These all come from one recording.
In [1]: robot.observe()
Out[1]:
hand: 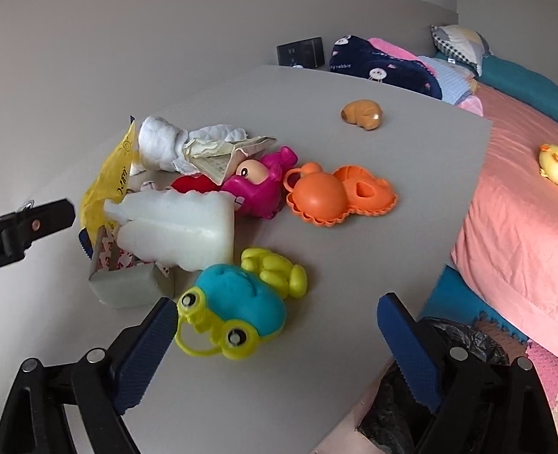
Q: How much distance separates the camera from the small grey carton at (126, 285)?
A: Depth: 14.0 cm.
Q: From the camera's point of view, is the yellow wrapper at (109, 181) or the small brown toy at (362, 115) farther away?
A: Farther: the small brown toy
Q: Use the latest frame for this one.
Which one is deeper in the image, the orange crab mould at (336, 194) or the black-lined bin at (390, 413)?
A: the black-lined bin
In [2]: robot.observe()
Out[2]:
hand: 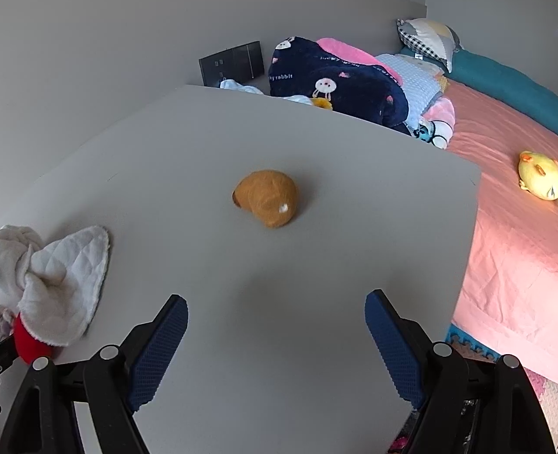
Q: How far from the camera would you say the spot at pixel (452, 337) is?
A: It's roughly 76.4 cm from the lens.
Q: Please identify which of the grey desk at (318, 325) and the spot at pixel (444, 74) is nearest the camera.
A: The grey desk at (318, 325).
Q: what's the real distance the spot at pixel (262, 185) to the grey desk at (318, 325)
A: It's about 9.4 cm.
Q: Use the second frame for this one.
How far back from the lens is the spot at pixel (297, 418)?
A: 10.6 cm from the camera.
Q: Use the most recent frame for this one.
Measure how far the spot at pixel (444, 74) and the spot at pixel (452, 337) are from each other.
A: Around 143.0 cm.
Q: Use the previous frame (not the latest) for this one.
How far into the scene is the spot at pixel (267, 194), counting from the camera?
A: 18.2 cm, roughly.
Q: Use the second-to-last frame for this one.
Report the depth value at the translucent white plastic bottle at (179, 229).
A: 16.2 cm from the camera.
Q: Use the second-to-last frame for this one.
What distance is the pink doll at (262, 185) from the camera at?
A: It's about 17.9 cm away.
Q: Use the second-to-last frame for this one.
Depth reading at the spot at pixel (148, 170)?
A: It's about 27.5 cm away.
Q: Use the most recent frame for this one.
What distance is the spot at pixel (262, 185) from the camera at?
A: About 17.4 cm.
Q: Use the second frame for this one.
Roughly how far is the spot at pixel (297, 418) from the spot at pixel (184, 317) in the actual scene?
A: I get 7.3 cm.
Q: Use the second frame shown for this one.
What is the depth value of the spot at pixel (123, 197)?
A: That's 22.3 cm.
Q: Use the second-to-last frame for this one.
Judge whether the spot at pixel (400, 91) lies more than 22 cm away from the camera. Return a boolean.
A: true
